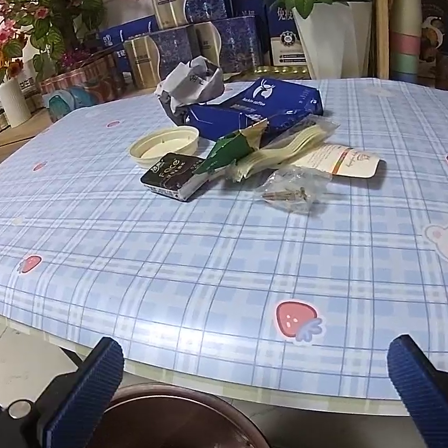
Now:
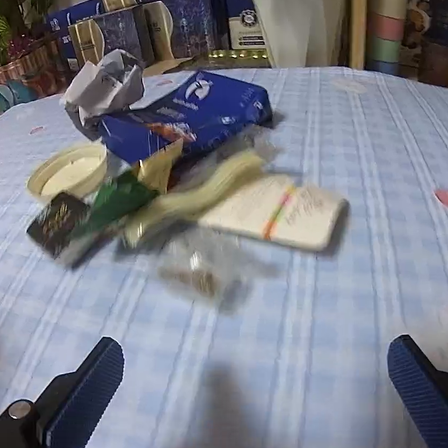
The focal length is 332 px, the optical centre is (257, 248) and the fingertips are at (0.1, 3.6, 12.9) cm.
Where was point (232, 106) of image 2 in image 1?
[293, 102]
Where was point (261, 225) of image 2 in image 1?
[330, 168]
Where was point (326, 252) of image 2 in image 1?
[373, 187]
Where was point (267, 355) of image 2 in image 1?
[344, 238]
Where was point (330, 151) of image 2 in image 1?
[369, 133]
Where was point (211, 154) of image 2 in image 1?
[284, 132]
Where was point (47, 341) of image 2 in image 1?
[173, 244]
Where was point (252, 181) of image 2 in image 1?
[318, 146]
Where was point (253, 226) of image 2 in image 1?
[324, 168]
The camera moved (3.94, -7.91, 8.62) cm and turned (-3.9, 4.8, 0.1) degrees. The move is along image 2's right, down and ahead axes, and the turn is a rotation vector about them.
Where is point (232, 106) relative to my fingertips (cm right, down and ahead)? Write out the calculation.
Match in image 1: (293, 102)
Lens distortion: too large to triangulate
Depth by eye ≈ 32.0 cm
Right of the camera ≈ -2.5 cm
Down from the camera ≈ -14.7 cm
From the fingertips = (right, down, depth) - fingertips = (-2.5, -14.7, 32.0) - (0.1, 3.6, 12.9) = (-2.6, -18.3, 19.1) cm
Would closing now pinch that exact spot? no
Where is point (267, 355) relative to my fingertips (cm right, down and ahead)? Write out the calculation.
Match in image 1: (344, 238)
Lens distortion: small
Without the rotation = (344, 238) rotated by (3.9, -4.8, -0.1) degrees = (315, 216)
Shift in y = 216 - 355 = -139 px
Pixels from centre = 216 - 248 = -32 px
Depth = (focal length · move down - pixels from centre · move ahead) / shift = (332 · (-7.91) - (-32) · 8.62) / (-139) = (-2626.12 - (-275.84)) / (-139) = -2350.28 / (-139) = 16.9 cm
Right of the camera ≈ 0.6 cm
Down from the camera ≈ 5.7 cm
From the fingertips = (right, down, depth) - fingertips = (0.6, 5.7, 16.9) - (0.1, 3.6, 12.9) = (0.5, 2.1, 4.0) cm
Would closing now pinch that exact spot? no
